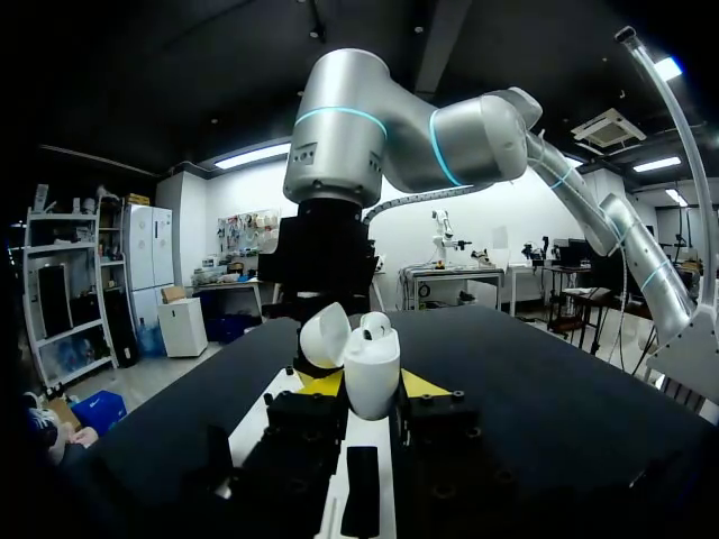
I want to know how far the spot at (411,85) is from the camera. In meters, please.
2.089 meters
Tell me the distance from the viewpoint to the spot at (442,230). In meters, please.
2.659 meters
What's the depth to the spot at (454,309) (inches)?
27.2 inches
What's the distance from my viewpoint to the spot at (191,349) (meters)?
1.913 meters
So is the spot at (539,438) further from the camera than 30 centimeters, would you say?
No
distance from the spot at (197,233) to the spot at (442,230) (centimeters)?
358.2 centimeters
